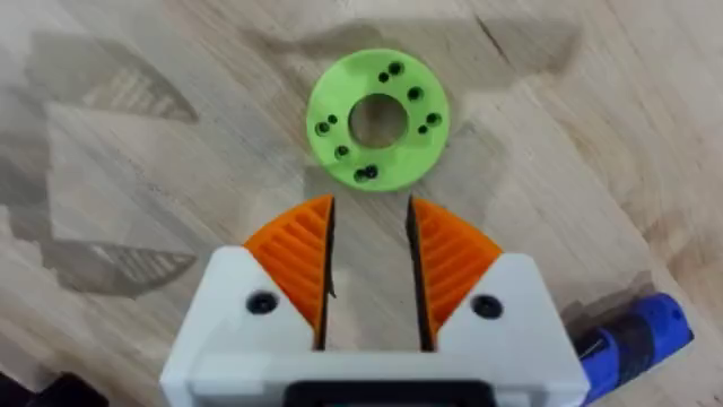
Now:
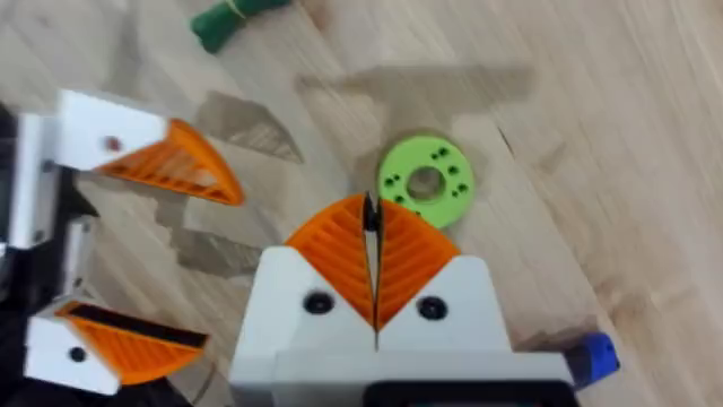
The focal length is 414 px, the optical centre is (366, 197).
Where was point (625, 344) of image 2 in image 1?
[693, 302]
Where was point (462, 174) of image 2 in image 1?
[430, 98]
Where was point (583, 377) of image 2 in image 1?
[642, 357]
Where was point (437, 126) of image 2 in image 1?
[381, 29]
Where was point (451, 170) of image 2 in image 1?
[412, 94]
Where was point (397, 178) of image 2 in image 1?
[333, 120]
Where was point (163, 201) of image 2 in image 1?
[15, 207]
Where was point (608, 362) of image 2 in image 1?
[676, 333]
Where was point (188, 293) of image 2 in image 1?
[88, 324]
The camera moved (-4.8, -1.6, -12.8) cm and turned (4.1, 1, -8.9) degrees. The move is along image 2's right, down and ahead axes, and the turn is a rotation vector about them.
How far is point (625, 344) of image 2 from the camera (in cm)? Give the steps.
In image 1: (693, 302)
Lens distortion: small
With the camera's turn undone = (693, 302) rotated by (-4.1, -1, 8.9) degrees = (667, 382)
Parallax in x = 667 − 625 = 42 px
Pixels from centre = 667 − 366 = 301 px
Depth = (focal length × move right − pixels from centre × move ahead) / parallax = (414 × (-4.8) − 301 × (-12.8)) / 42 = (-1987.2 − (-3852.8)) / 42 = 1865.6 / 42 = 44.4 cm
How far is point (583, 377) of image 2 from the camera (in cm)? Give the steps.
In image 1: (642, 357)
Lens distortion: small
With the camera's turn undone = (642, 357) rotated by (-4.1, -1, 8.9) degrees = (610, 432)
Parallax in y = 432 − 377 = 55 px
Pixels from centre = 432 − 197 = 235 px
Depth = (focal length × move down − pixels from centre × move ahead) / parallax = (414 × (-1.6) − 235 × (-12.8)) / 55 = (-662.4 − (-3008)) / 55 = 2345.6 / 55 = 42.6 cm
